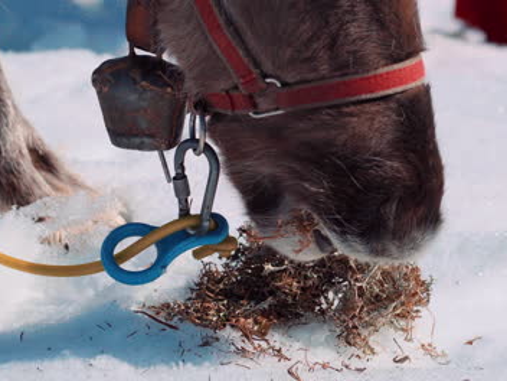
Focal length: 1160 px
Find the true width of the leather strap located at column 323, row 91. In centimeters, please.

2.0 centimeters

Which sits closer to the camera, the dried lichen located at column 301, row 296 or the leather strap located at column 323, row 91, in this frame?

the leather strap

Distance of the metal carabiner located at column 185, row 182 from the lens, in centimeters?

109.4 centimeters

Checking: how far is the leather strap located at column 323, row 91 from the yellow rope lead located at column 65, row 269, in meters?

0.326 meters

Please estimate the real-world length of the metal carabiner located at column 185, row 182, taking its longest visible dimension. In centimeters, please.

9.0 centimeters

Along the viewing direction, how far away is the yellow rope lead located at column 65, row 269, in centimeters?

115.2 centimeters

